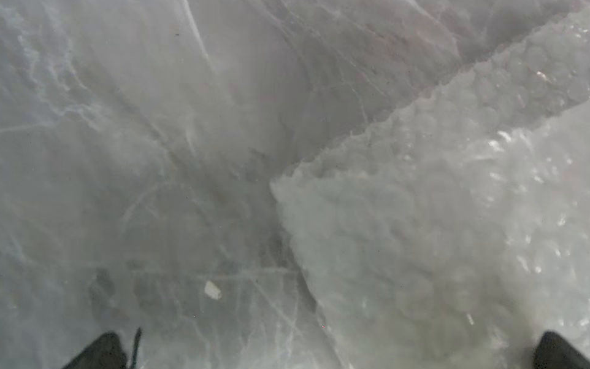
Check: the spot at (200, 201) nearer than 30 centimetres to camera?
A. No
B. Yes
B
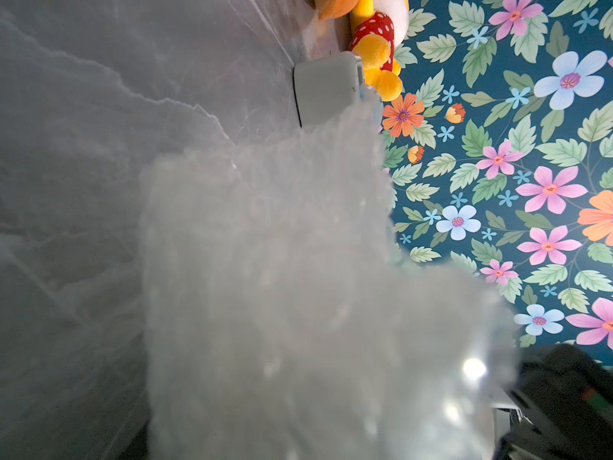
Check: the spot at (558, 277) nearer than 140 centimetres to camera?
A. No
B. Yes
B
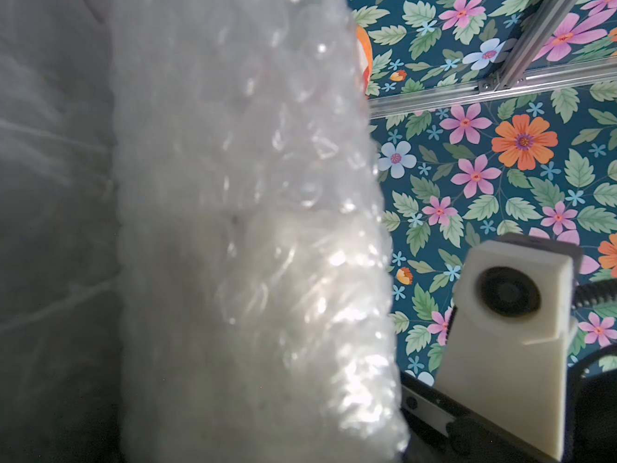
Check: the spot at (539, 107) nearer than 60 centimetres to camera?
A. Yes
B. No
B
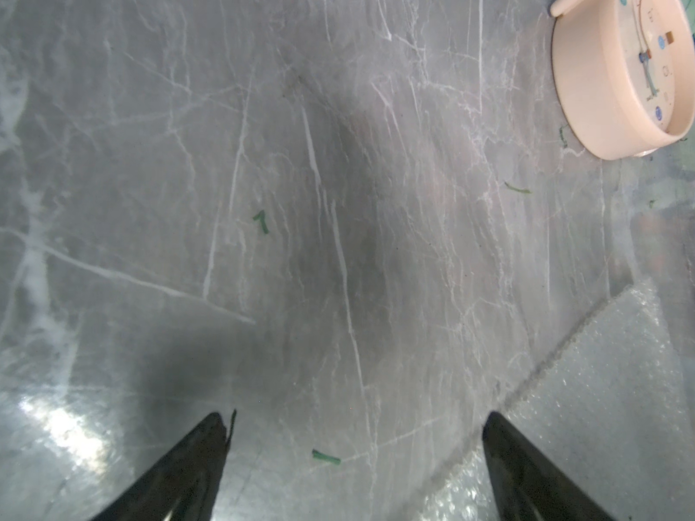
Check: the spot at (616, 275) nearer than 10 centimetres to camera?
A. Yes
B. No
B
